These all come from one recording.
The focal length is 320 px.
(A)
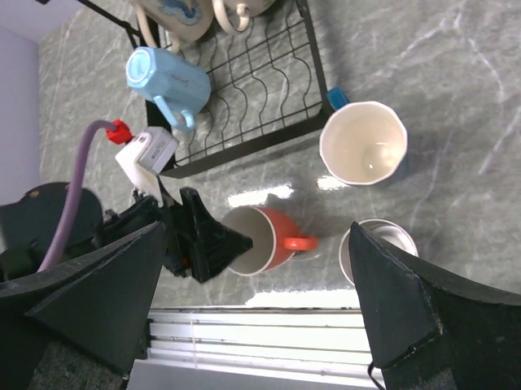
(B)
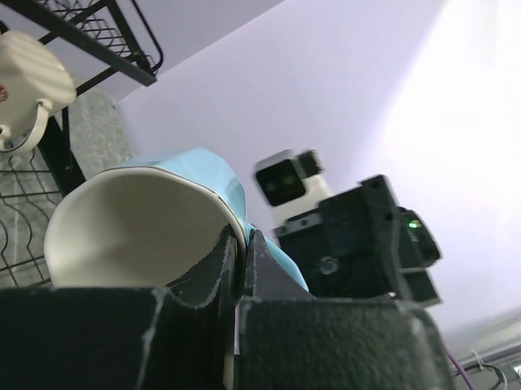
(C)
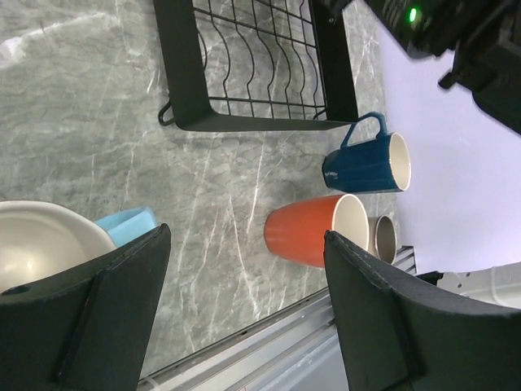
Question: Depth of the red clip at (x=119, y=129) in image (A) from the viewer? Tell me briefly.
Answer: Maybe 0.311 m.

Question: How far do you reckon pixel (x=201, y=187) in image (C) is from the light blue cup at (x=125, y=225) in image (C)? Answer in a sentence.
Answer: I'd say 0.165 m.

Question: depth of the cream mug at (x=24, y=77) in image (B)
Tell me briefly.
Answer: Roughly 0.378 m from the viewpoint.

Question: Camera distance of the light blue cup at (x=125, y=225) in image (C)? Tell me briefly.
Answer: Roughly 0.166 m from the viewpoint.

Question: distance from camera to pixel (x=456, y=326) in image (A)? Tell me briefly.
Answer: Around 0.064 m.

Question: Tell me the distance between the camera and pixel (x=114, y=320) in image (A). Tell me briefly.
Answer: Depth: 0.102 m.

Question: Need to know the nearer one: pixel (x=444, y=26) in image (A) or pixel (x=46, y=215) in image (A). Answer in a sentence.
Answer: Pixel (x=46, y=215) in image (A) is in front.

